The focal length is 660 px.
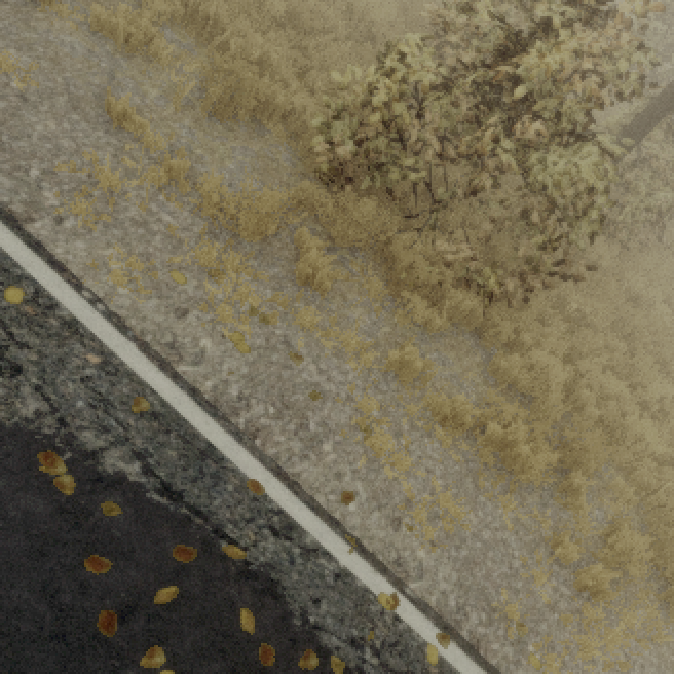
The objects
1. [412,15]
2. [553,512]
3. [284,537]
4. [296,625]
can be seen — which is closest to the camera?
[296,625]

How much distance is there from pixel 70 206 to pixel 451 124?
3736 millimetres

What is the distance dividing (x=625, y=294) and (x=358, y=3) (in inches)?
225

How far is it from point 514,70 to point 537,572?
460cm

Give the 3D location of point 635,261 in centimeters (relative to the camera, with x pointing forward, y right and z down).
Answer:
(1014, 475, -114)

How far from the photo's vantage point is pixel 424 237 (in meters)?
7.56

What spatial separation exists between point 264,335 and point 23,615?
296 centimetres

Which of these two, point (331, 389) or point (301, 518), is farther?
point (331, 389)

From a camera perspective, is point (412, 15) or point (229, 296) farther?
point (412, 15)

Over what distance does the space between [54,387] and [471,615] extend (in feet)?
11.8

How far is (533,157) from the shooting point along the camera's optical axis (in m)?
6.54

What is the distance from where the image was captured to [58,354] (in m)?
4.71

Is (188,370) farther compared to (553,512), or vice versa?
(553,512)

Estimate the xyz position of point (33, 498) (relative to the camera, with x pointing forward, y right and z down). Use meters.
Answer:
(4.02, -1.77, 0.99)

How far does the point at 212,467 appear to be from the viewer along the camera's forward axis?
4.73m

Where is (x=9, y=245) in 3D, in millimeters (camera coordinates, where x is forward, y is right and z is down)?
(5087, -2278, -590)

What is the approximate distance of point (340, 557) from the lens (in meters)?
4.77

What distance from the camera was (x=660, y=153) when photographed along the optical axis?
31.0ft

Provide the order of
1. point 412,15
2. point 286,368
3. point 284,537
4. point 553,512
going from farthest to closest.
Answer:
point 412,15, point 553,512, point 286,368, point 284,537

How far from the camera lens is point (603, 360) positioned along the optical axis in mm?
8118

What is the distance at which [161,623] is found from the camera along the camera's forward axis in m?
3.89

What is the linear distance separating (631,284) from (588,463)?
14.2 ft

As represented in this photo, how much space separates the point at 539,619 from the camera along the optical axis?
5477mm
